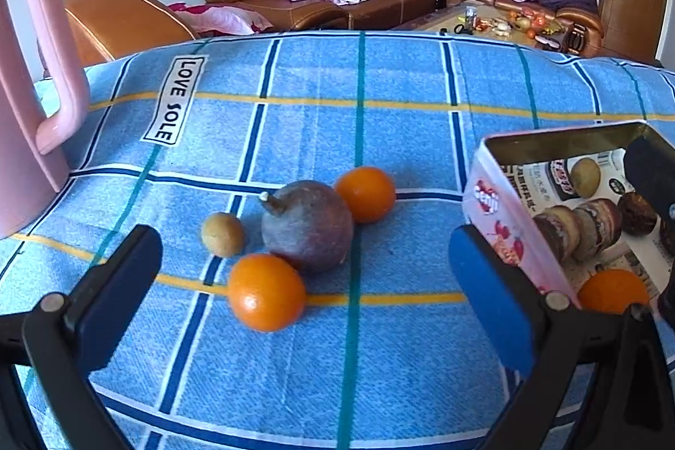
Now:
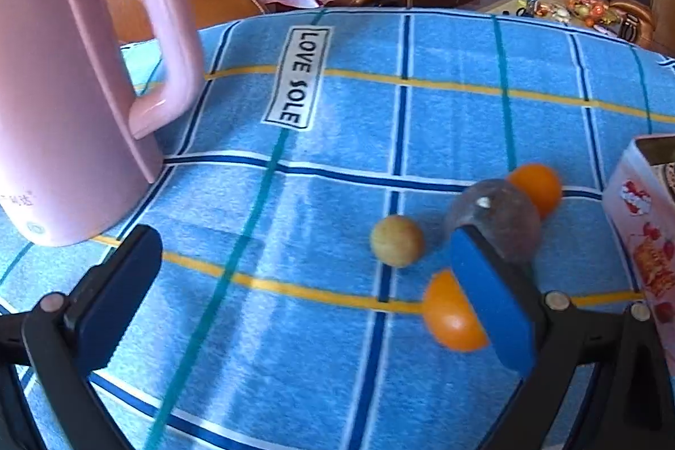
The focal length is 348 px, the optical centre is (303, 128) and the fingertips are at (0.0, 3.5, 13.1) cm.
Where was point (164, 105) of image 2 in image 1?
[59, 127]
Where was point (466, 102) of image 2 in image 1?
[318, 115]
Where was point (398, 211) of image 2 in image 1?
[238, 211]
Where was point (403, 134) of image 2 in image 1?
[254, 146]
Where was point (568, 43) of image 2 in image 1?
[440, 51]
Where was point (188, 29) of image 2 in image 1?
[72, 66]
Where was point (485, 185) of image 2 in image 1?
[290, 186]
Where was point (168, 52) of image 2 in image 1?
[58, 85]
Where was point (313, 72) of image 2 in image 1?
[186, 96]
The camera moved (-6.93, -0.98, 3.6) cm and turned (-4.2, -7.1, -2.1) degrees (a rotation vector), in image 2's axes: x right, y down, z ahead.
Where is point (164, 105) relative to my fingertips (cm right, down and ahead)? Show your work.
Match in image 1: (59, 127)
Lens distortion: too large to triangulate
Depth ~ 19.2 cm
Right of the camera ~ -8.1 cm
Down from the camera ~ -1.3 cm
Offset = (right, down, depth) - fingertips = (-8.1, -1.3, 19.2) - (0.0, 3.5, 13.1) = (-8.1, -4.8, 6.1) cm
Would the fingertips close on that exact spot? no
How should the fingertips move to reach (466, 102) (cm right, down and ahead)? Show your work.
Match in image 1: (318, 115)
Lens distortion: too large to triangulate
Depth ~ 22.4 cm
Right of the camera ~ 11.4 cm
Down from the camera ~ -1.8 cm
Offset = (right, down, depth) - fingertips = (11.4, -1.8, 22.4) - (0.0, 3.5, 13.1) = (11.4, -5.3, 9.3) cm
Would the fingertips close on that exact spot? no
